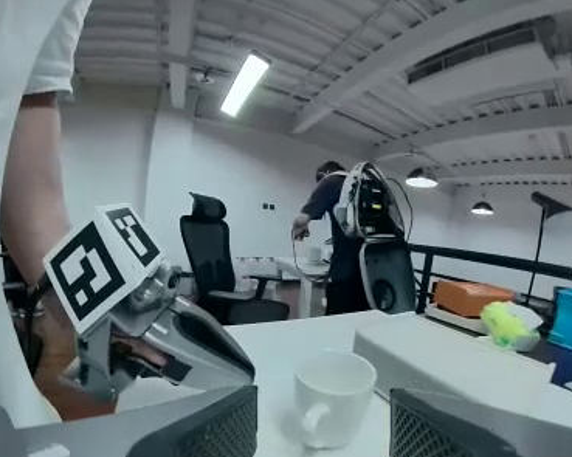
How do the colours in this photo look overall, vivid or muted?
The colours look mostly muted and greyish, apart from a few brighter items on the right.
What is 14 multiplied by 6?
14 multiplied by 6 is 84.
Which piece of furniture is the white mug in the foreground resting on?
A white table
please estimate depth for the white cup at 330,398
0.15m
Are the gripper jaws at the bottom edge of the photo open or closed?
Open
